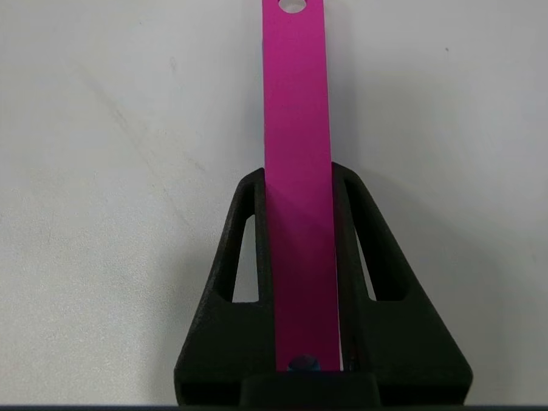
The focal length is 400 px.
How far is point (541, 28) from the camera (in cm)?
13.9
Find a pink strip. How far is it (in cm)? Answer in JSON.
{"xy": [297, 125], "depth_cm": 11.8}
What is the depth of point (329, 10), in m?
0.141
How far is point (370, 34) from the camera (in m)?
0.139
